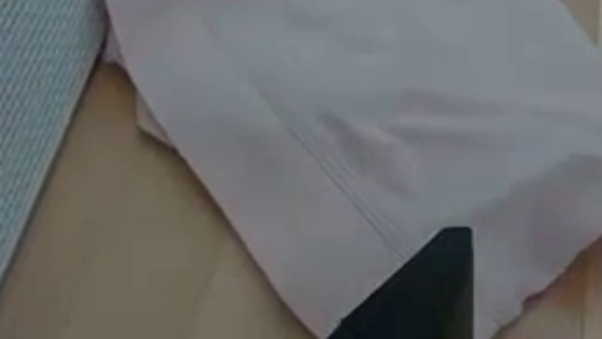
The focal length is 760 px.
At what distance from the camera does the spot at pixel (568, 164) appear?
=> 21.6 cm.
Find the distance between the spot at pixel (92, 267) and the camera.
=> 28.5 cm.
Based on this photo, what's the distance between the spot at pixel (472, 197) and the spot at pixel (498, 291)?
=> 3.4 cm.
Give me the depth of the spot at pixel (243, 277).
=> 27.4 cm.
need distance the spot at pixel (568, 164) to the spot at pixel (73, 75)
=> 19.5 cm.
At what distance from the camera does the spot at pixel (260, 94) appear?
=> 29.6 cm.
